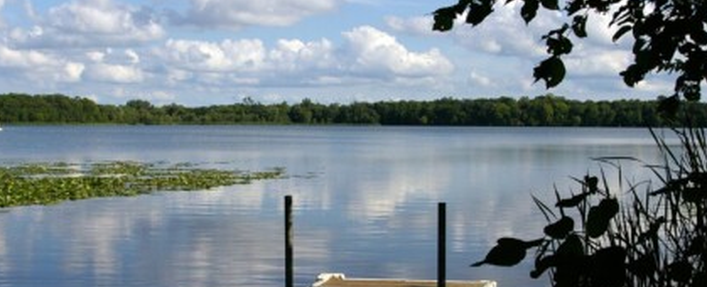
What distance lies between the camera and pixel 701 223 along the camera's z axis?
4971mm

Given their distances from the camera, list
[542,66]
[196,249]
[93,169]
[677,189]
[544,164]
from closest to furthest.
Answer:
1. [542,66]
2. [677,189]
3. [196,249]
4. [93,169]
5. [544,164]

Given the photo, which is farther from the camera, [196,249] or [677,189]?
[196,249]

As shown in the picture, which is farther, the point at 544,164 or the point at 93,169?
the point at 544,164

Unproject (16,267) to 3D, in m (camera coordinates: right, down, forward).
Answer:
(-5.58, 2.05, 16.15)

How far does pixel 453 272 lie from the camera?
16304 millimetres

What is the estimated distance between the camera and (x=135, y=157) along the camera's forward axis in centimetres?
5580

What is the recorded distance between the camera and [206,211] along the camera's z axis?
24.8 metres

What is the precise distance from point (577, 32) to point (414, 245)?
52.1 feet

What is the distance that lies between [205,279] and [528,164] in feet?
118

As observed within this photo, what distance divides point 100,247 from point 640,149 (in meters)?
57.8

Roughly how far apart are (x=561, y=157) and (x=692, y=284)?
54.7 metres

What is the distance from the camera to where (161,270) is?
1622cm

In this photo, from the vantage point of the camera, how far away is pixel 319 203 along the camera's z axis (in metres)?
27.6

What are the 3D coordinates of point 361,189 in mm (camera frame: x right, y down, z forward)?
(273, 1529, 32647)

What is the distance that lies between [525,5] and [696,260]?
8.29 ft

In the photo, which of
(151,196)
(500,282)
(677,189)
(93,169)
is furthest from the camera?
(93,169)

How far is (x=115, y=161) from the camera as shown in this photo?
50145mm

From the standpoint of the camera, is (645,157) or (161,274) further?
(645,157)

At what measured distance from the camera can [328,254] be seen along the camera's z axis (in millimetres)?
18202

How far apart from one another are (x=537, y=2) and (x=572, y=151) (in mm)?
67410

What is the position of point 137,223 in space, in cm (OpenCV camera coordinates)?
(-487, 181, 2213)

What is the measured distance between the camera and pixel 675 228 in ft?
16.8
